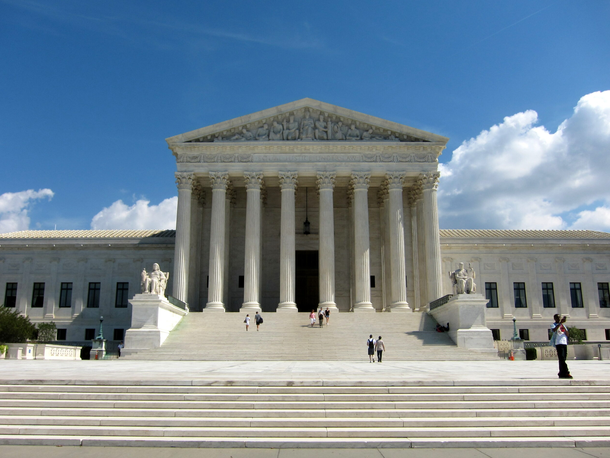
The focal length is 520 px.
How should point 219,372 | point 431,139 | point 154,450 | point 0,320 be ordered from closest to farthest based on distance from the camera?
point 154,450 → point 219,372 → point 0,320 → point 431,139

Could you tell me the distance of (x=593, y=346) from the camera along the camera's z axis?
111 ft

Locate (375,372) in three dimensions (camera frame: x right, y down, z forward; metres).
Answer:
(2.46, 5.05, 18.43)

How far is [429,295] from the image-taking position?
4367 centimetres

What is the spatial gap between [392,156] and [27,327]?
32930 mm

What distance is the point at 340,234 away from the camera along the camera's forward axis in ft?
172

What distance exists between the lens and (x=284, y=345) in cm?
3385

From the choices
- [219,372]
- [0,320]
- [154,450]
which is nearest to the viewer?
[154,450]

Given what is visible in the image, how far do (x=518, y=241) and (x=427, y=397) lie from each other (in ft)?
144

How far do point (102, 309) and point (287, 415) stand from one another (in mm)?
42762

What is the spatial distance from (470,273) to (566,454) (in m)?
27.4

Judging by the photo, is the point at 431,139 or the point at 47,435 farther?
the point at 431,139

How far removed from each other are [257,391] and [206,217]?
39.0 m

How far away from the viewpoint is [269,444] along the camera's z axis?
10.9 metres

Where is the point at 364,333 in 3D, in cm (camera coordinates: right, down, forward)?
(411, 726, 3652)

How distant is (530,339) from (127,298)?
1535 inches

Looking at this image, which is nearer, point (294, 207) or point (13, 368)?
point (13, 368)

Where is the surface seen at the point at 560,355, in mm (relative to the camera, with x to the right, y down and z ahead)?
(7881, 3898, 16156)

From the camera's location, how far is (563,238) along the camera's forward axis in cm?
5273

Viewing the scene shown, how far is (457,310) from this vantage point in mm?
35729

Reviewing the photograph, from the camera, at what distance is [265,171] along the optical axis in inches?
1792

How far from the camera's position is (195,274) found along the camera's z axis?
157 ft

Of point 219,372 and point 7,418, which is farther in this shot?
point 219,372
